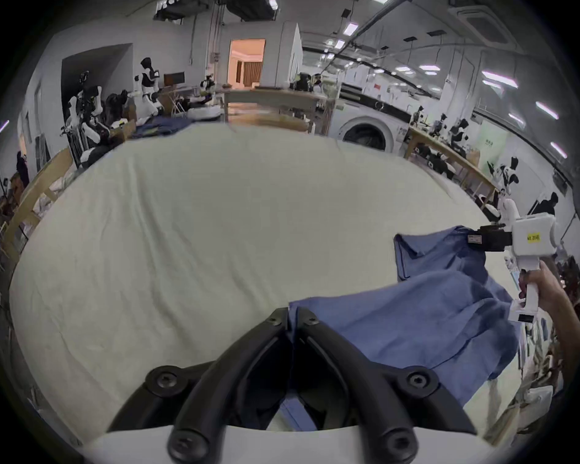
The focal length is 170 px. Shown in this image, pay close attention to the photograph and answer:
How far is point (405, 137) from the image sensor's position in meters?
1.03

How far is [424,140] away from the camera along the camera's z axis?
0.97 m

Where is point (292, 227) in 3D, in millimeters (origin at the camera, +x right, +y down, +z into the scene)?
(3, -7, 281)

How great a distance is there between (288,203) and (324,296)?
181 mm

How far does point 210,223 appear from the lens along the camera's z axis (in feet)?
0.84

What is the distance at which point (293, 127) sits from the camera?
1.28m

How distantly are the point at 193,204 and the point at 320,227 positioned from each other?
0.23 m

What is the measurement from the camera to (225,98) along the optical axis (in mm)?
1080

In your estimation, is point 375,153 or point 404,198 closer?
point 404,198

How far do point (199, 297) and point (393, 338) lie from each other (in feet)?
0.73

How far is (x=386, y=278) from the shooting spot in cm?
23.8

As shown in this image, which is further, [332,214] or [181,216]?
[332,214]

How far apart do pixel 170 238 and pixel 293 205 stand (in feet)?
0.71

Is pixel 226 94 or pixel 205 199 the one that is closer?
pixel 205 199

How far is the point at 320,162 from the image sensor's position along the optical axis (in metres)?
0.49

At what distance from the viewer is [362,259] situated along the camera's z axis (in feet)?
0.84

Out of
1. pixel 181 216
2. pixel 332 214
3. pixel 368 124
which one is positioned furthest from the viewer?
pixel 368 124

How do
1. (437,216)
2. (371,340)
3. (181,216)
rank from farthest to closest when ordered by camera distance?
(437,216) → (181,216) → (371,340)

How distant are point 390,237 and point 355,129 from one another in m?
1.10

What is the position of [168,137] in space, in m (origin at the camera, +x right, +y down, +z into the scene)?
(-0.484, -0.377, 0.518)

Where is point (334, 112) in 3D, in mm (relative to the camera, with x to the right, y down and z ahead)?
(301, -805, 976)

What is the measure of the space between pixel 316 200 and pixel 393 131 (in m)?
1.17

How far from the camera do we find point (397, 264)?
25.7 centimetres
